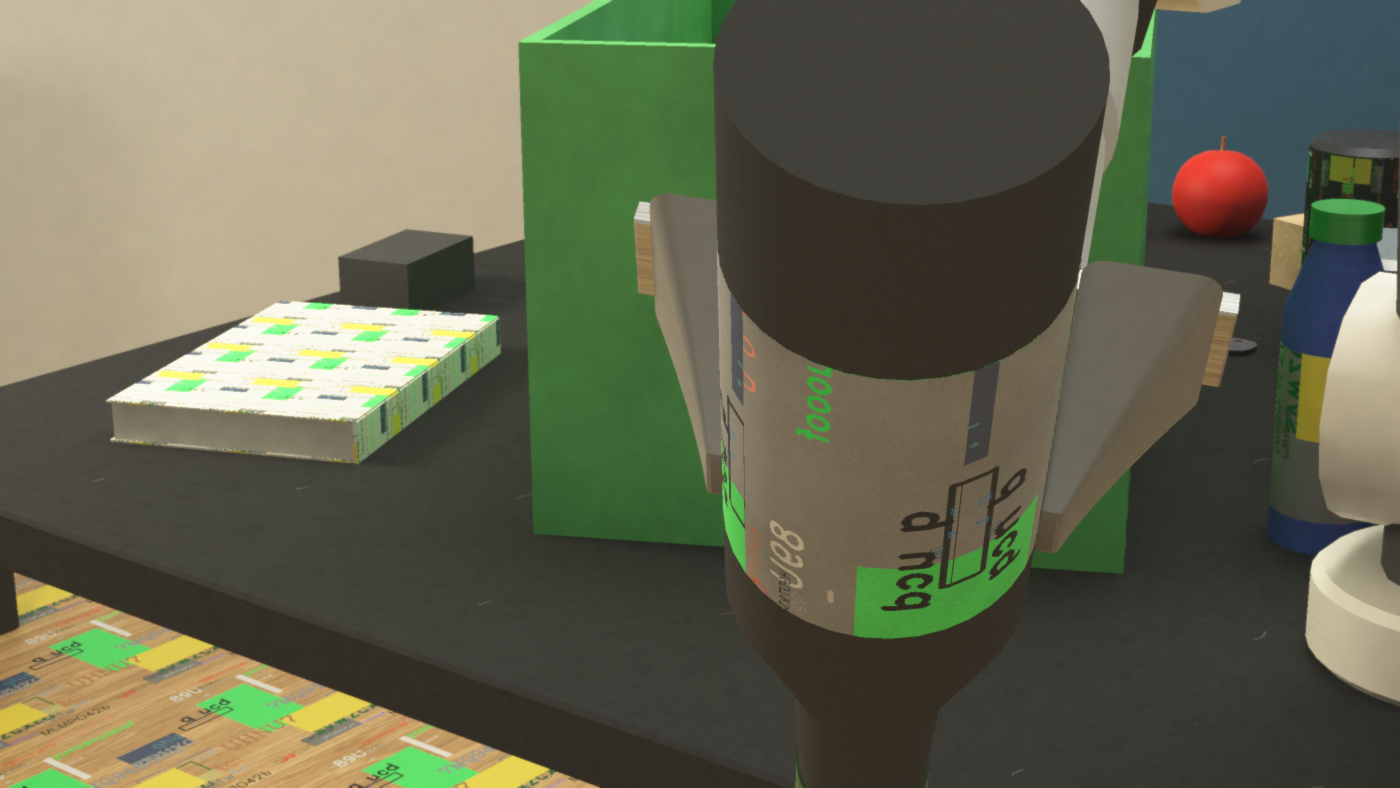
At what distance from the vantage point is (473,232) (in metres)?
4.17

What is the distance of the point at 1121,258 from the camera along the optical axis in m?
0.93

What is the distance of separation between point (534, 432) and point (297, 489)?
141mm

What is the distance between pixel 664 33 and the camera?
3.897 ft

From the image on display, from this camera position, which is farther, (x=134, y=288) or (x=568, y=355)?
(x=134, y=288)

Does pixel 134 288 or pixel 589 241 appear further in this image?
pixel 134 288

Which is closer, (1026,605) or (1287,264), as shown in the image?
(1026,605)

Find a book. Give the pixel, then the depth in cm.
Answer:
(307, 381), 116.5 cm

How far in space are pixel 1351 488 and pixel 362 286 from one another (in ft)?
2.27

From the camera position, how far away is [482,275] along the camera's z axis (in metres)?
1.46

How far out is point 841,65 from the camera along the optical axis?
344mm

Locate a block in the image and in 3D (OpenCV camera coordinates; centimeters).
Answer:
(408, 271), at (-17.4, -7.3, 135.0)

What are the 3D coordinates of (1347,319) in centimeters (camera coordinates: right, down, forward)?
(24.0, -2.8, 84.1)

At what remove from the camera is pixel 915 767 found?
491 mm

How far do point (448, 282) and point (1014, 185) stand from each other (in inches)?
42.80

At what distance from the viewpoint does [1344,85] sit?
163.5 centimetres

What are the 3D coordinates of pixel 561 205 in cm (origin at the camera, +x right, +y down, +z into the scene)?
(-5.9, -8.0, 96.7)

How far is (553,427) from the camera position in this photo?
1.00 m

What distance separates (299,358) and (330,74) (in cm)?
276.5
